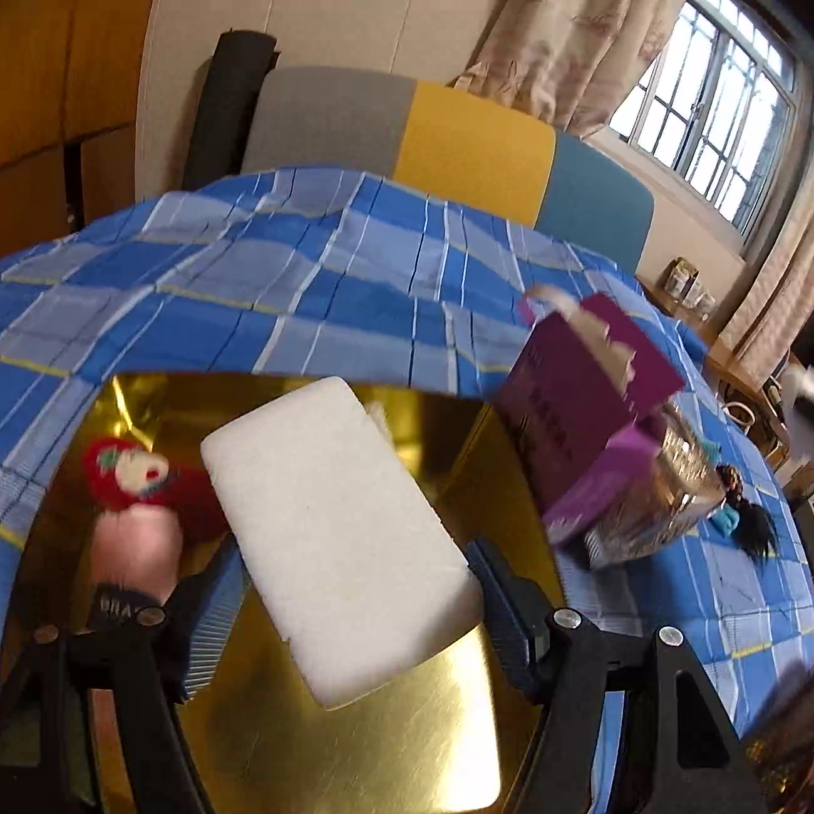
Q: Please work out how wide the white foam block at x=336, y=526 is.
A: approximately 0.055 m
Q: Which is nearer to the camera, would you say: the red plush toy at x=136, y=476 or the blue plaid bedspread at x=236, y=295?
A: the red plush toy
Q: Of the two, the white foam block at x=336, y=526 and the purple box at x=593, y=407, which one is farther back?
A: the purple box
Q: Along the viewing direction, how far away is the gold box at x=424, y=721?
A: approximately 0.167 m
